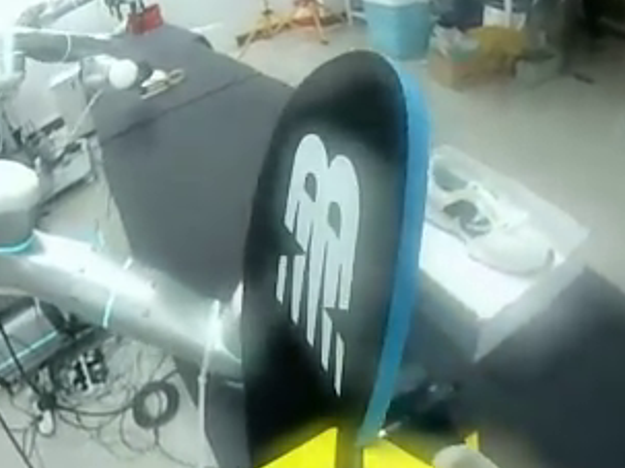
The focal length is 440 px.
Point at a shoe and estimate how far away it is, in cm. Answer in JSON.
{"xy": [463, 207], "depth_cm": 75.7}
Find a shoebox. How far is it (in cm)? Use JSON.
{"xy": [473, 328], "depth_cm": 58.0}
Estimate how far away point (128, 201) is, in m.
1.046
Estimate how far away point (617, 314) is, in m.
0.646
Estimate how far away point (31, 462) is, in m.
1.285
